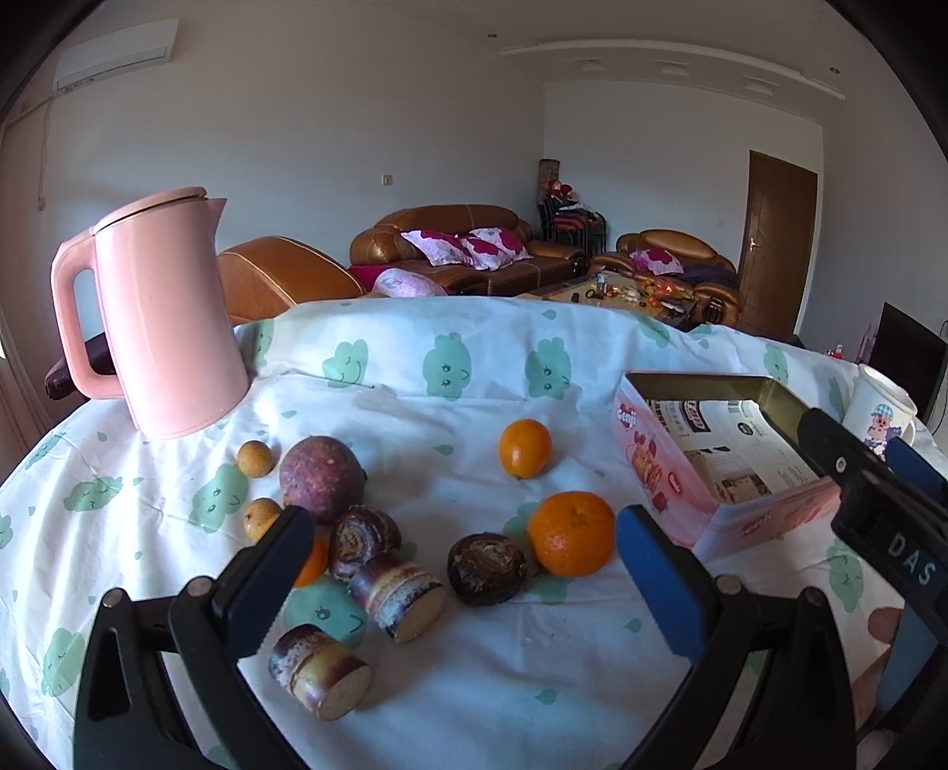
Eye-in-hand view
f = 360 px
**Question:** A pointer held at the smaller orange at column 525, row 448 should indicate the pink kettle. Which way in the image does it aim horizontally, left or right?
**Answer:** left

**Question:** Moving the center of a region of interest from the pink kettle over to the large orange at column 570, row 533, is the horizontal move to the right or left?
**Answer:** right

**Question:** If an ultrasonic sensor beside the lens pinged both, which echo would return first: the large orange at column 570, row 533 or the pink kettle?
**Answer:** the large orange

